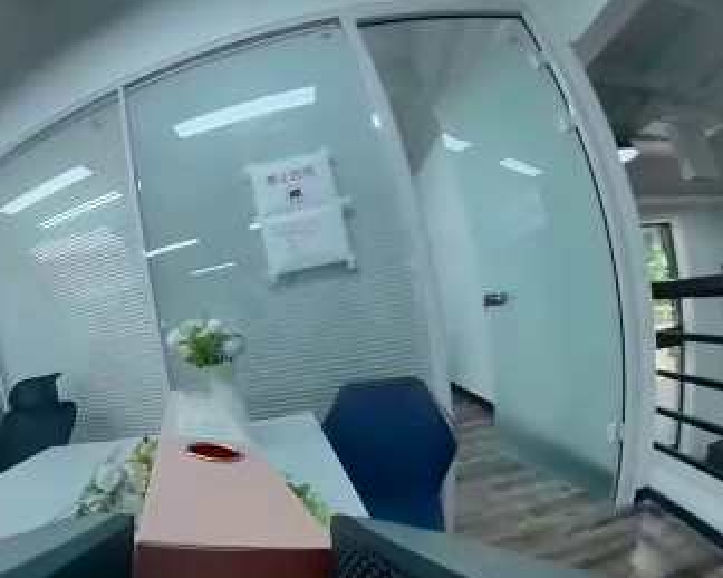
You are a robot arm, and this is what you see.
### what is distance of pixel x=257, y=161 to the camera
1.4 meters

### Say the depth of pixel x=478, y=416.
2.9 meters

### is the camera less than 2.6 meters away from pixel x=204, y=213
yes

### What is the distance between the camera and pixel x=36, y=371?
1.1 meters

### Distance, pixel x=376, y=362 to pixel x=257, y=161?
0.9 meters

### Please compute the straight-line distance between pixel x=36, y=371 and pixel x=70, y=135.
1.3 meters

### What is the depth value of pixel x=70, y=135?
1.3 meters

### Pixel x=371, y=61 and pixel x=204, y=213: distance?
1.0 meters

